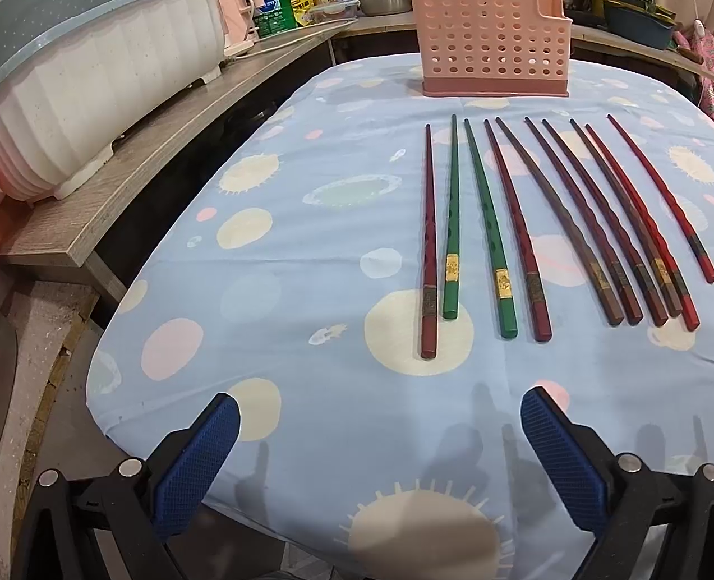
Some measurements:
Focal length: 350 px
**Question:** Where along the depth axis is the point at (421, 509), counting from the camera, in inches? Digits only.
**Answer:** 4.5

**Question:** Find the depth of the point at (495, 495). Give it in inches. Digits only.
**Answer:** 4.4

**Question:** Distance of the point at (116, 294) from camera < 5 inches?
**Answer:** nope

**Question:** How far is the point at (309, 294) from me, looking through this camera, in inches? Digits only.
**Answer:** 7.8

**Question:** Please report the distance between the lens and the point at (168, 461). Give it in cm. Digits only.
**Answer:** 7.1

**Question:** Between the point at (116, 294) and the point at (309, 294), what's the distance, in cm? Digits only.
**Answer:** 23.4

